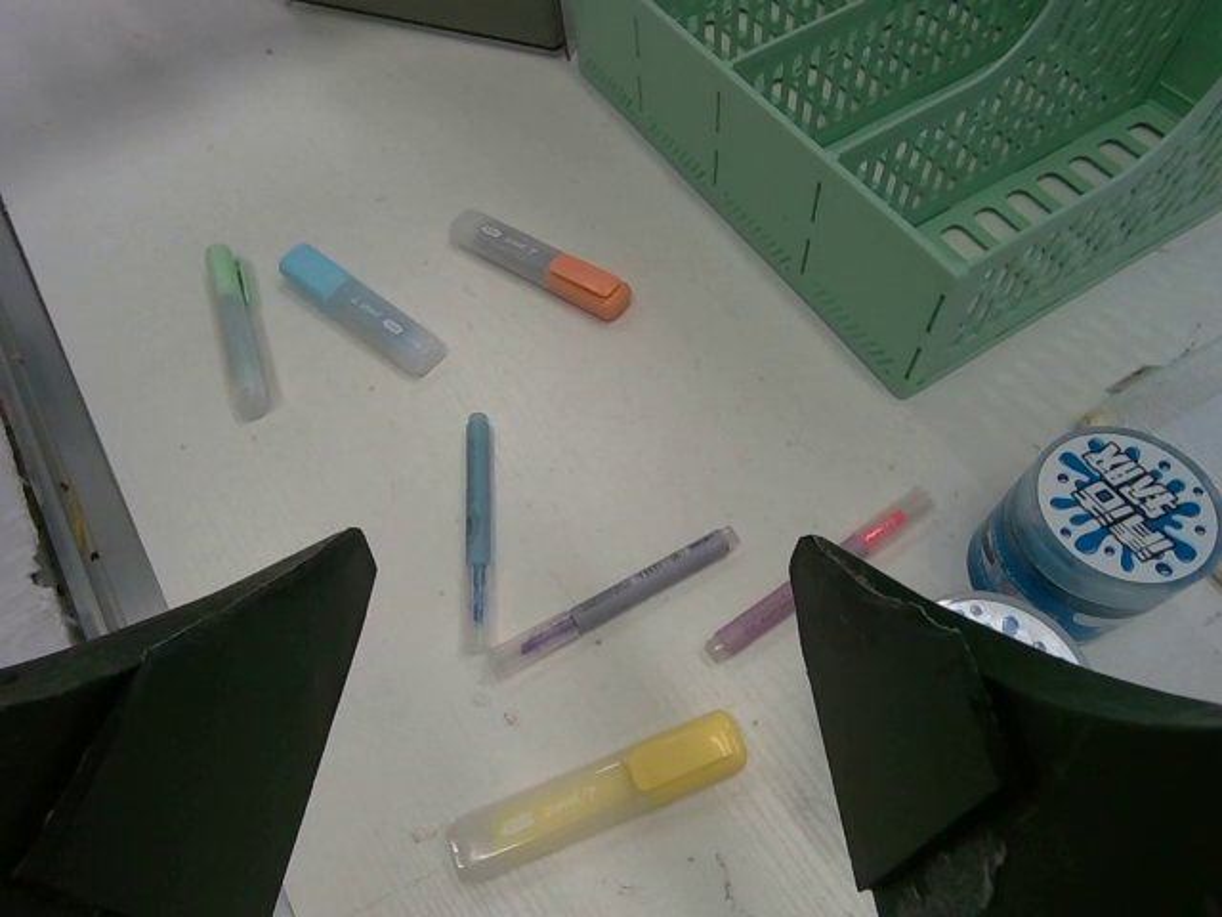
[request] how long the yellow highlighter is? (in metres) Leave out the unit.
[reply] 0.120
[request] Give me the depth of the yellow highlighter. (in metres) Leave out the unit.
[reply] 0.283
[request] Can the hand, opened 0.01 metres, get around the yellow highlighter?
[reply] No.
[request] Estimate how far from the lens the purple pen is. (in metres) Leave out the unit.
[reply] 0.326
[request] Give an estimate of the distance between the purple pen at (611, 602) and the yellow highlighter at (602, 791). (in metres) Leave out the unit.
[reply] 0.077
